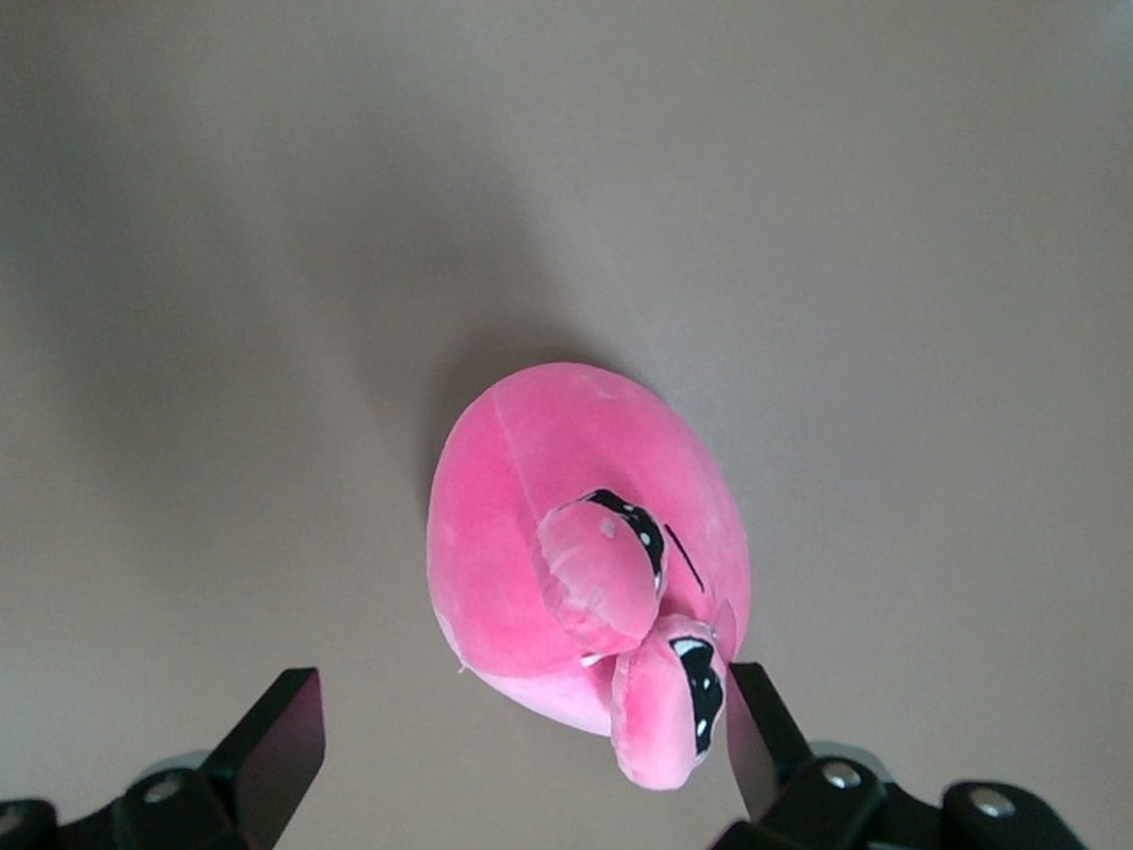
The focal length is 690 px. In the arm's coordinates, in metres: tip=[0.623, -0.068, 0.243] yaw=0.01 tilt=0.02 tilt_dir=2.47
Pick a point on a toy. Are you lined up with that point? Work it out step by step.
Toy: at (585, 551)
Spot straight below the gripper: (537, 603)
Gap right in the image ≈ 0.015 m
Gap up in the image ≈ 0.017 m
Image right, in the arm's axes = (cos(yaw), sin(yaw)) = (cos(0.01), sin(0.01)) = (1.000, 0.010)
Image up, in the arm's axes = (-sin(yaw), cos(yaw)) = (-0.010, 1.000)
Move = gap right × image right + gap up × image up = 0.015 × (1.000, 0.010) + 0.017 × (-0.010, 1.000) = (0.015, 0.017) m
New position = tip + move = (0.623, -0.068) + (0.015, 0.017) = (0.638, -0.051) m
Distance to move = √(0.015² + 0.017²) = 0.023 m
Lined up (within 0.02 m)? 0.023 ≥ 0.02, so no
